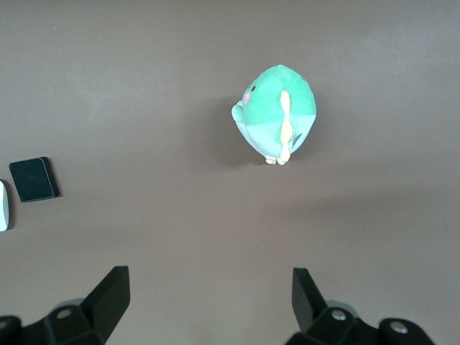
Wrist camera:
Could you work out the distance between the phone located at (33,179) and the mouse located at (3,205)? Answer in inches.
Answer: 3.5in
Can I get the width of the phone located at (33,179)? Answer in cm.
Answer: 7.7cm
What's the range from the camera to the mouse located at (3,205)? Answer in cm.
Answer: 56.5cm
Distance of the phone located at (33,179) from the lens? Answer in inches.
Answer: 21.7in
